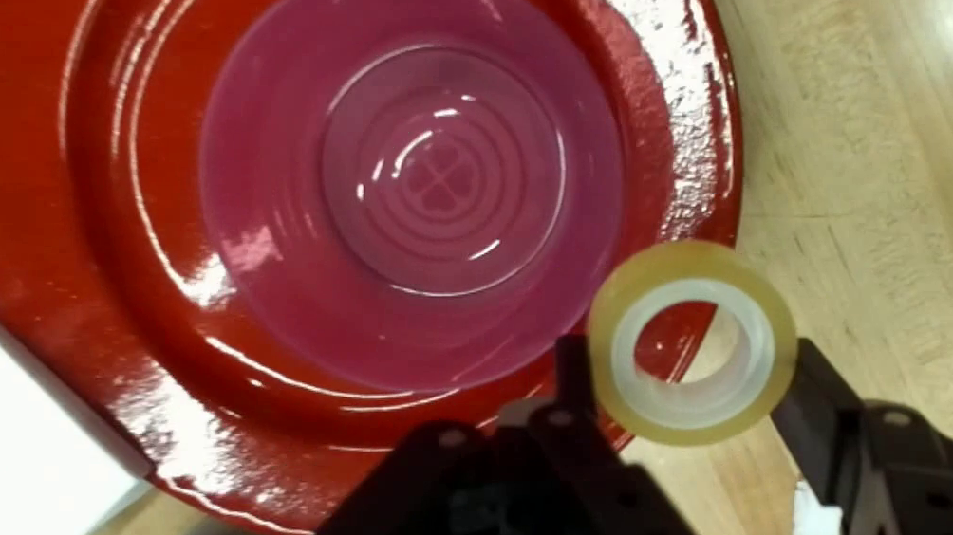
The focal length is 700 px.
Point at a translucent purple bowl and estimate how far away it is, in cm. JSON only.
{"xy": [441, 183], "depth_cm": 23.6}
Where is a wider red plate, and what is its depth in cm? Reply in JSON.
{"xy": [24, 183], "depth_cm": 23.5}
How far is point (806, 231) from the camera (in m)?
0.238
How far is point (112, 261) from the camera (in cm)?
24.8
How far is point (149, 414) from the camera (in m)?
0.250
